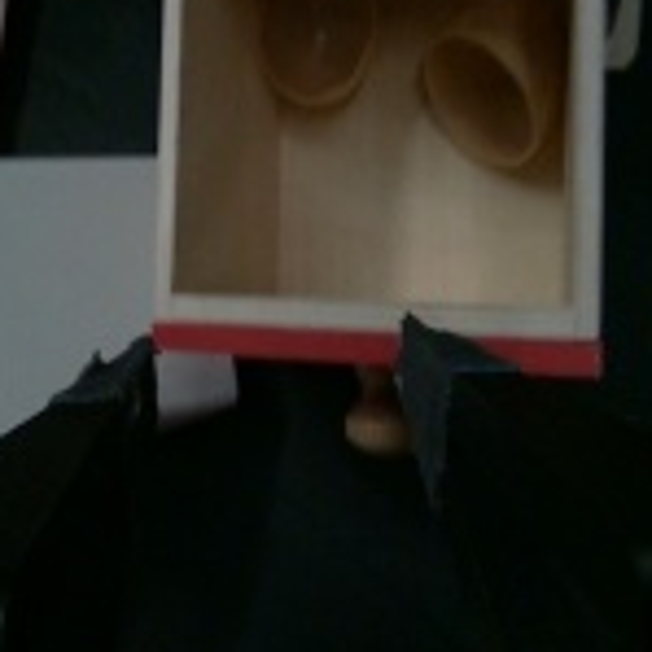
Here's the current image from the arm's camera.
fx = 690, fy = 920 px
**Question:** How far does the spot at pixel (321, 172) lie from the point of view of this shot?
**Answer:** Estimated at 22.6 cm.

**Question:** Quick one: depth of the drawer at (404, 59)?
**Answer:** About 22.0 cm.

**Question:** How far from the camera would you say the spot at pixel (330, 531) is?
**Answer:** Somewhere near 24.9 cm.

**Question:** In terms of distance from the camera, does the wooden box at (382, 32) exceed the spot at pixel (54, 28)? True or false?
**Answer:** false

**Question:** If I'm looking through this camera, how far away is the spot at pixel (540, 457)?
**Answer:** About 9.5 cm.

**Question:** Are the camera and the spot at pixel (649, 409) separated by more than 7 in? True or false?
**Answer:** true

